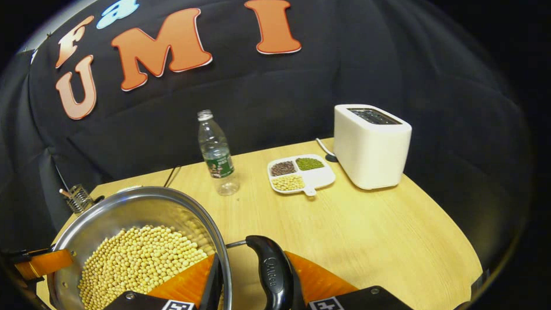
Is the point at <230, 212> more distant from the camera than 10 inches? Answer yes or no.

yes

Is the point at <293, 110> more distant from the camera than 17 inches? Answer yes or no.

yes

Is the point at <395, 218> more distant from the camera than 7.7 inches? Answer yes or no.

yes

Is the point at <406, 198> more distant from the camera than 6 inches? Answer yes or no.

yes

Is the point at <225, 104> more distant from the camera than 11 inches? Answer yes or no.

yes

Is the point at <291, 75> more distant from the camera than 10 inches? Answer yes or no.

yes

